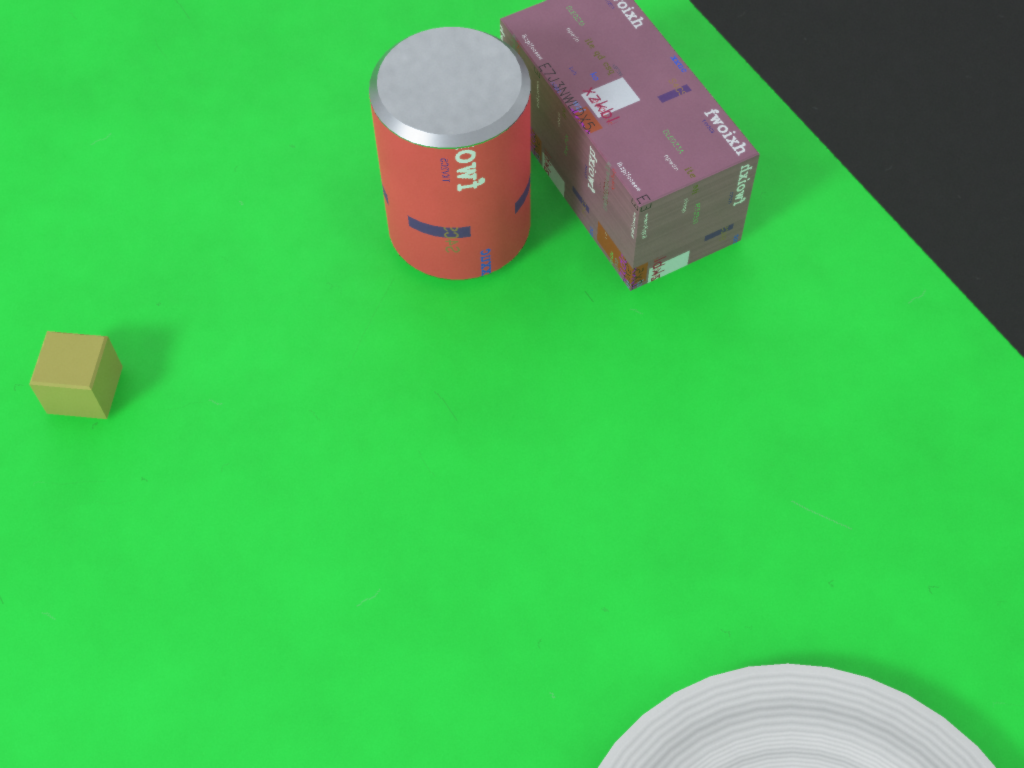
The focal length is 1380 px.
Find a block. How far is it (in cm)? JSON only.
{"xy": [76, 375], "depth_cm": 64.2}
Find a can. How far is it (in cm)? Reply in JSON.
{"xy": [454, 150], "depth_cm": 61.3}
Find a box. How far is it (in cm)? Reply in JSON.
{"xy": [631, 136], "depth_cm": 66.1}
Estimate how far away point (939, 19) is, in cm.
194.9
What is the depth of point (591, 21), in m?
0.700
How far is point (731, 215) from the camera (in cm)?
68.9
